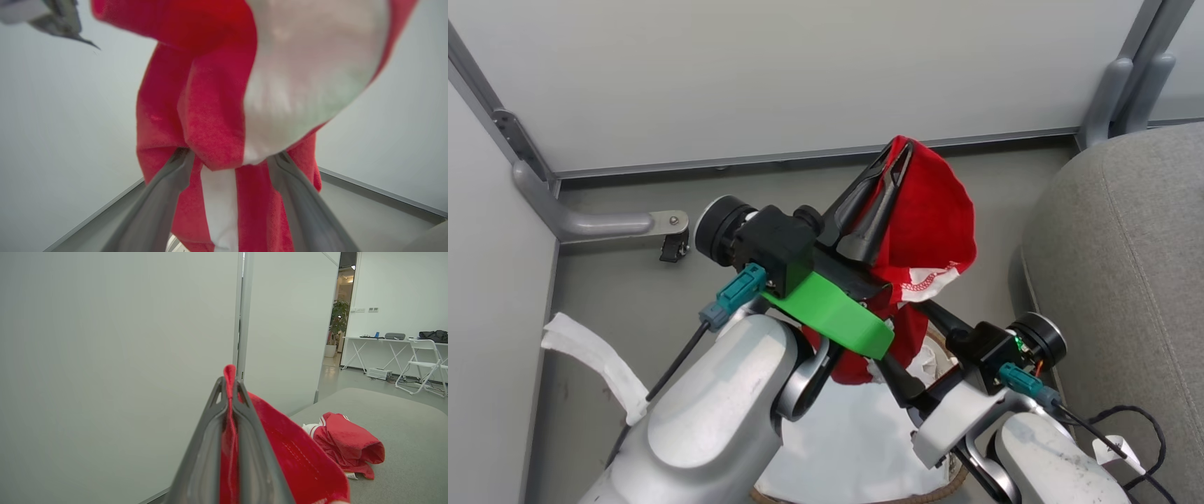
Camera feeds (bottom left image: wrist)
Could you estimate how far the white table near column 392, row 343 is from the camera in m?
3.04

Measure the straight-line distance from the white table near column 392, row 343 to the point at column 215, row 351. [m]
3.93

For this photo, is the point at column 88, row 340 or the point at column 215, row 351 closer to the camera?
point at column 88, row 340

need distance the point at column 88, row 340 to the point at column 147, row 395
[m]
0.22

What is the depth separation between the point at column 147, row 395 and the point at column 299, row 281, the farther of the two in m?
0.44

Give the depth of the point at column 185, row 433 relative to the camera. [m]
0.66

